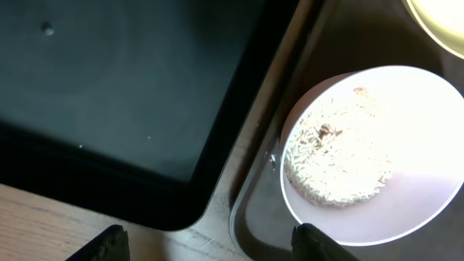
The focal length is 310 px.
If a hook dragged the brown tray at column 367, row 35 horizontally until it lined up with the picture's centre, would it move right or left? Format: JSON
=> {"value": "left"}
After flipping this image so top swaps with bottom, is the brown tray at column 367, row 35 on the left or right? Format: JSON
=> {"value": "right"}
Assuming grippers parked at each side edge of the image and the closer one picks things up, will the left gripper pick up the white bowl at column 430, row 121? Format: JSON
=> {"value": "no"}
